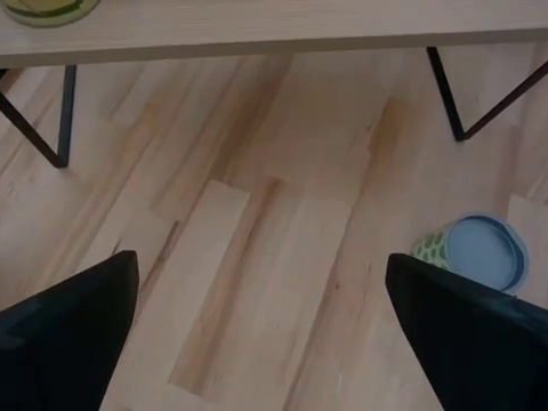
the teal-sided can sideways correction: right: 0.177 meters
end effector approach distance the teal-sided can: 0.163 meters
